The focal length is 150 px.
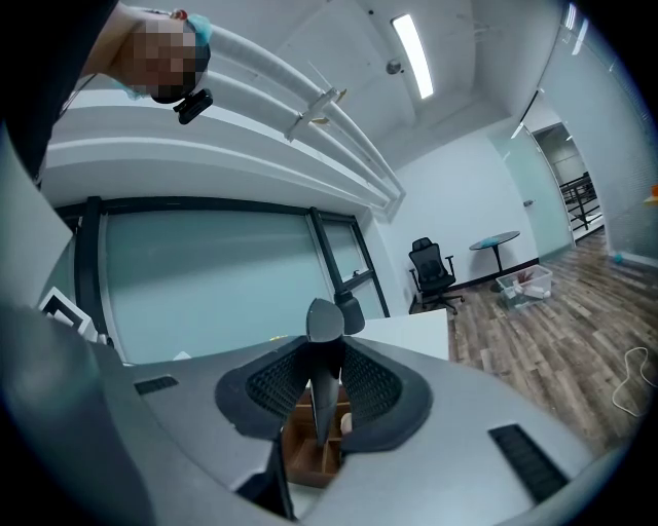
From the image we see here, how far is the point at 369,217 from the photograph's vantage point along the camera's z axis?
2.168m

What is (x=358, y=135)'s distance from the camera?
1018 mm

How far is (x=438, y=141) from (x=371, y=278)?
282.8 cm

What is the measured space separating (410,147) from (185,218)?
11.658 ft

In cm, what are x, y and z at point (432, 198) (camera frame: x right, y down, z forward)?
(185.8, -111.6, 235.3)

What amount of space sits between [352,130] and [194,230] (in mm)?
1294

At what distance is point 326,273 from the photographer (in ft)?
5.022

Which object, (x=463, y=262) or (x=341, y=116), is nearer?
(x=341, y=116)

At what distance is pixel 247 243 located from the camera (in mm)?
1044

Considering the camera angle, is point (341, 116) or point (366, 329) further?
point (341, 116)

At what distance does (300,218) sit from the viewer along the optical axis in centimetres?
155.5

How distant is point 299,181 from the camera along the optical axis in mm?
1119

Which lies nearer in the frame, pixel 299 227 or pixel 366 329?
pixel 366 329

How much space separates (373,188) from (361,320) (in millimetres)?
2153

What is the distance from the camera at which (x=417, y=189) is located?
2481 mm

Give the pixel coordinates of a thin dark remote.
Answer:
(324, 362)

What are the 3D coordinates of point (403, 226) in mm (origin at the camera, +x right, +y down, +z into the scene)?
(1444, -668, 2755)

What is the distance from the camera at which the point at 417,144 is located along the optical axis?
90.54 inches
